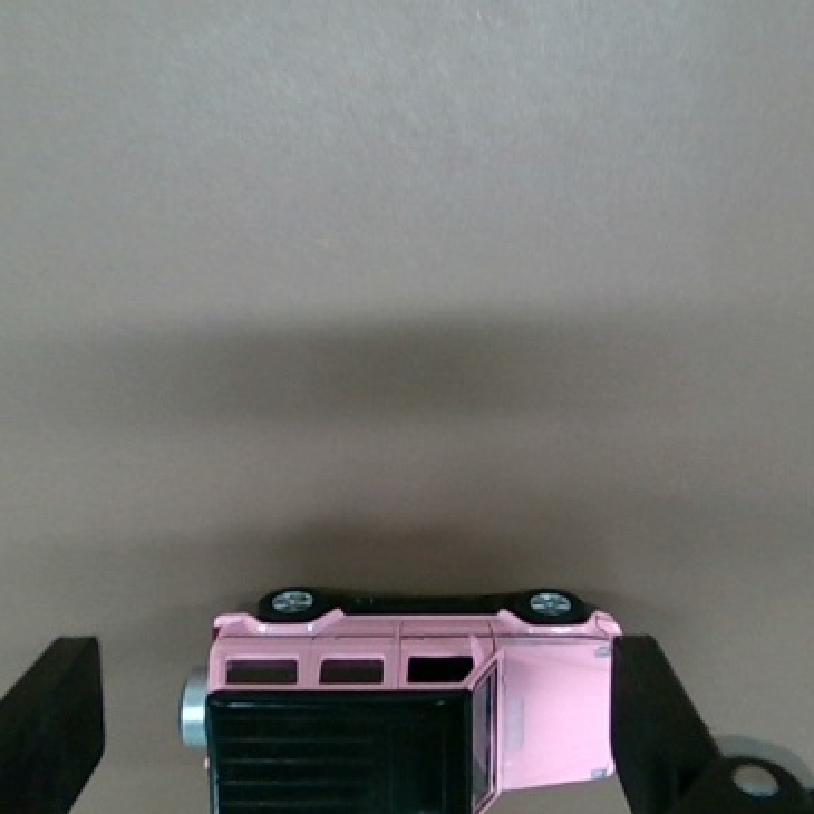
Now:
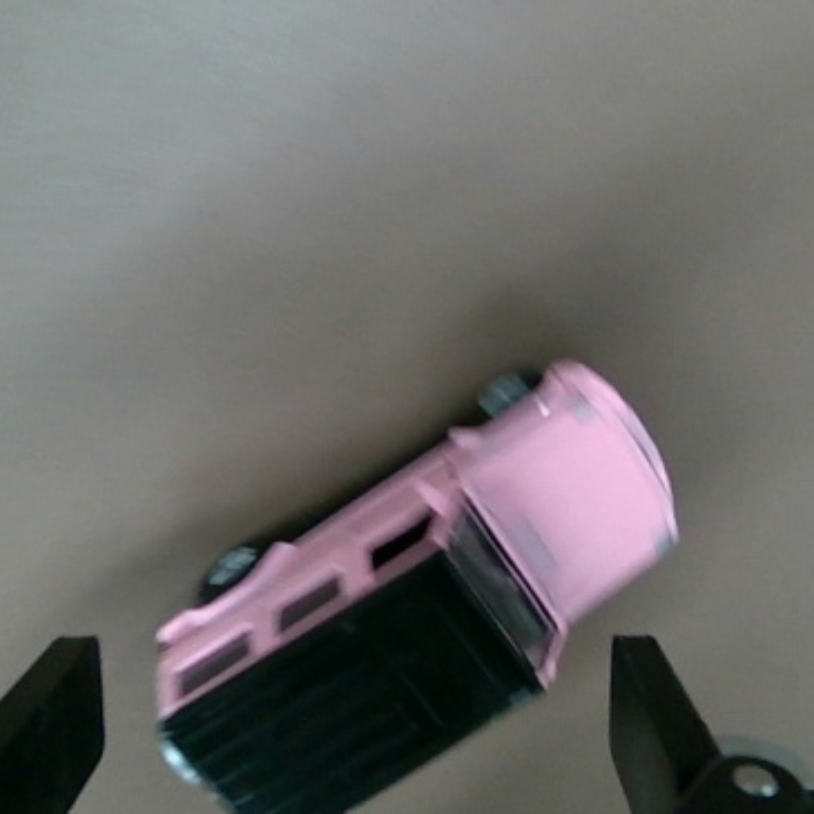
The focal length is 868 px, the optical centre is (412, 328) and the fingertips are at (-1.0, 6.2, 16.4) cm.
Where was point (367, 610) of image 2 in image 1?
[392, 702]
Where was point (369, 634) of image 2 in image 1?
[384, 720]
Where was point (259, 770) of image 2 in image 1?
[254, 769]
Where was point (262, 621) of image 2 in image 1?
[309, 661]
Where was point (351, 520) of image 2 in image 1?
[403, 630]
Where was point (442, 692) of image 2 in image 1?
[406, 789]
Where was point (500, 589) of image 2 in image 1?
[480, 742]
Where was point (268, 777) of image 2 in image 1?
[257, 777]
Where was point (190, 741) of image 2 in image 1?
[223, 719]
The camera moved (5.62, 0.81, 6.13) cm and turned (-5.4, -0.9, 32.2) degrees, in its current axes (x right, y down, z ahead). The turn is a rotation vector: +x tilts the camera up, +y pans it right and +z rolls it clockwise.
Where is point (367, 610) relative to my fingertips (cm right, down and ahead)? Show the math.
Same point in image 1: (392, 702)
Lens distortion: small
With the camera's turn undone = (392, 702) rotated by (5.4, 0.9, -32.2) degrees = (579, 565)
Parallax in x = 579 − 367 = 212 px
Pixels from centre = 579 − 412 = 167 px
Depth = (focal length × move right − pixels from centre × move ahead) / parallax = (868 × 5.62 − 167 × 6.13) / 212 = (4878.16 − 1023.71) / 212 = 3854.45 / 212 = 18.2 cm
Right of the camera = (x − centre x) × depth / focal length = (367 − 412) × 18.2 / 868 = -0.9 cm
Down from the camera = (y − centre y) × depth / focal length = (610 − 328) × 18.2 / 868 = 5.9 cm
Offset = (right, down, depth) − fingertips = (-0.9, 5.9, 18.2) − (-1.0, 6.2, 16.4) = (0.1, -0.3, 1.8) cm
Between the fingers? no
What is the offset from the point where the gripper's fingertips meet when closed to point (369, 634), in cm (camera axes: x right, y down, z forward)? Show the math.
Same point in image 1: (384, 720)
Lens distortion: small
With the camera's turn undone = (384, 720) rotated by (5.4, 0.9, -32.2) degrees = (582, 583)
Parallax in x = 582 − 369 = 213 px
Pixels from centre = 582 − 412 = 170 px
Depth = (focal length × move right − pixels from centre × move ahead) / parallax = (868 × 5.62 − 170 × 6.13) / 213 = (4878.16 − 1042.1) / 213 = 3836.06 / 213 = 18.0 cm
Right of the camera = (x − centre x) × depth / focal length = (369 − 412) × 18.0 / 868 = -0.9 cm
Down from the camera = (y − centre y) × depth / focal length = (634 − 328) × 18.0 / 868 = 6.3 cm
Offset = (right, down, depth) − fingertips = (-0.9, 6.3, 18.0) − (-1.0, 6.2, 16.4) = (0.1, 0.1, 1.6) cm
Between the fingers? no
